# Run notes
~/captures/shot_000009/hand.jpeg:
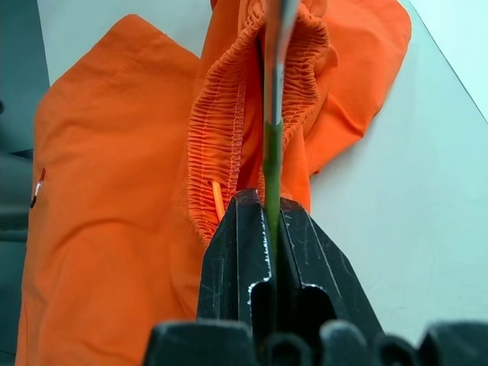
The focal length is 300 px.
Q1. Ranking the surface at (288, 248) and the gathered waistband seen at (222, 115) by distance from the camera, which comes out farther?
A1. The gathered waistband seen at (222, 115), I'd say.

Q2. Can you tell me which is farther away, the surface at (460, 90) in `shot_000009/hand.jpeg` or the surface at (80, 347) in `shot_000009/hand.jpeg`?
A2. The surface at (460, 90) in `shot_000009/hand.jpeg` is deeper.

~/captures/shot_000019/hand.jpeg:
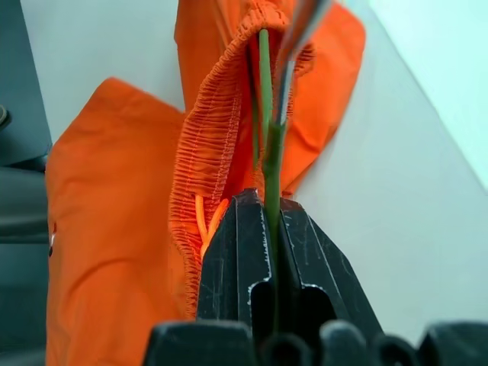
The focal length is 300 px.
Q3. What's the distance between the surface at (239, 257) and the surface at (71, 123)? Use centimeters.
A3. 27.8 centimetres

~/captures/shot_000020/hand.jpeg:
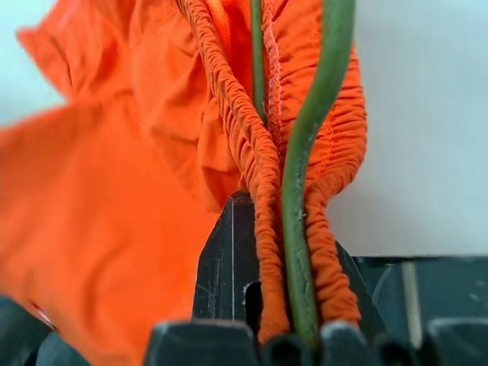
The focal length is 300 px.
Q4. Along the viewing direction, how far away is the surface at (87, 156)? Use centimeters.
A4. The camera is 22.9 centimetres from the surface at (87, 156).

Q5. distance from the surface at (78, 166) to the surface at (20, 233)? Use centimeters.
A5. Looks like 6.5 centimetres.

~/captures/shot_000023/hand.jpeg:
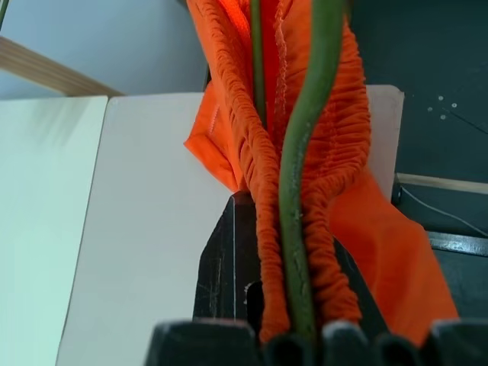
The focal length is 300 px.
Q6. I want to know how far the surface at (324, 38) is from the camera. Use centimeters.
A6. The surface at (324, 38) sits about 6.1 centimetres away.

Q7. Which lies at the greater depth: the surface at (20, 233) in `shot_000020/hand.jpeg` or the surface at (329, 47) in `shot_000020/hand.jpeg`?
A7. The surface at (20, 233) in `shot_000020/hand.jpeg` is further.

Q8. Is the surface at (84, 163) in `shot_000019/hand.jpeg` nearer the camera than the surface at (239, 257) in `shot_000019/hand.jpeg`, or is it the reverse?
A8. the surface at (239, 257) in `shot_000019/hand.jpeg`

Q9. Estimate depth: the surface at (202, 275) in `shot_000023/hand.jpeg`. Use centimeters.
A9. 6.5 centimetres or so.

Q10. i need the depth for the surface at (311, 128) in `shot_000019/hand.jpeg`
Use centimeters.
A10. That's 23.3 centimetres.

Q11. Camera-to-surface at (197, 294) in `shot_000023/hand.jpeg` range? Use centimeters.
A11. The surface at (197, 294) in `shot_000023/hand.jpeg` sits about 6.4 centimetres away.

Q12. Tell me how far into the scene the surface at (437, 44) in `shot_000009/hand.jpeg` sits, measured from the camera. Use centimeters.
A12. Close to 23.1 centimetres.

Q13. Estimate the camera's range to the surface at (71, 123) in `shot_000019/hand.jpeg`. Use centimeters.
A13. 28.0 centimetres.

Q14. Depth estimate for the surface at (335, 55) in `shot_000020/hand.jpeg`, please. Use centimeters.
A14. Looks like 6.9 centimetres.

